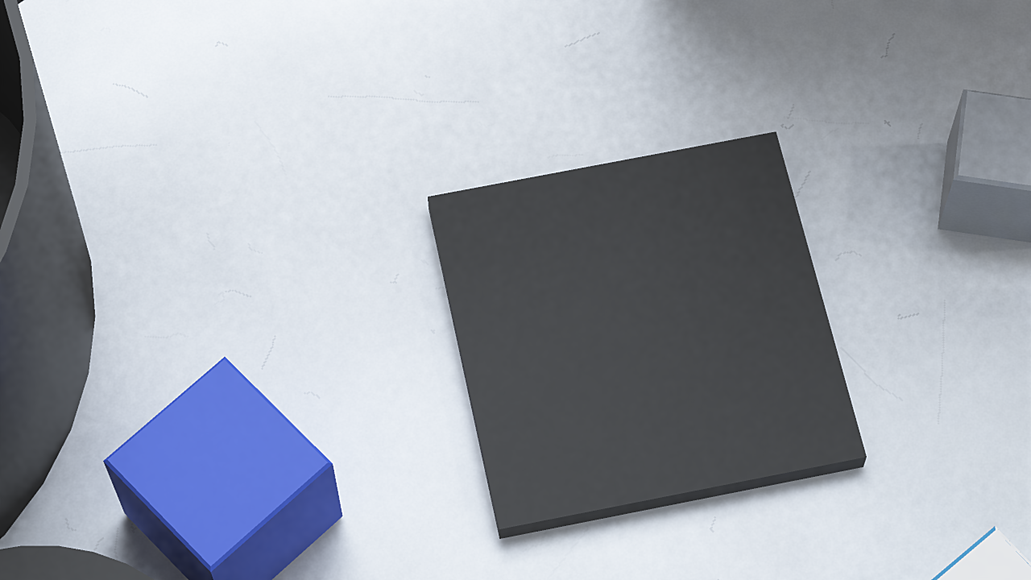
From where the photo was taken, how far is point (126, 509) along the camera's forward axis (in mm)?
707

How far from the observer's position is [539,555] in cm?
71.1

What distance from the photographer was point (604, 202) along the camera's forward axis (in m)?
0.74

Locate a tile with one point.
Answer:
[642, 334]

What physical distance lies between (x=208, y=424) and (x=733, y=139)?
0.570ft

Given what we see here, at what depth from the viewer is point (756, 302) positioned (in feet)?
2.40

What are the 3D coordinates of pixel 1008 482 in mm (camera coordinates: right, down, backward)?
(132, 52, -719)

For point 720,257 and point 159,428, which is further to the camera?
point 720,257

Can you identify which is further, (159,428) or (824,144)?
(824,144)

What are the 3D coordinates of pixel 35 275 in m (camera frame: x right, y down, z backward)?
(-0.117, -0.003, -0.654)

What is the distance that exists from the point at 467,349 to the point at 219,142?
9.8 cm

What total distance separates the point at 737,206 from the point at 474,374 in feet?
0.29

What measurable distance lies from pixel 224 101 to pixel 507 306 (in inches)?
4.18

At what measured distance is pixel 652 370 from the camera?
0.72 m

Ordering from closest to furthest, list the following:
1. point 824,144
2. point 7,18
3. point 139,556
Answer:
point 7,18
point 139,556
point 824,144

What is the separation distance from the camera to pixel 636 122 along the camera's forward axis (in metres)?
0.76

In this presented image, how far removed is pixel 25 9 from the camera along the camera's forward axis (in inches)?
30.74

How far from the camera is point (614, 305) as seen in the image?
28.84 inches
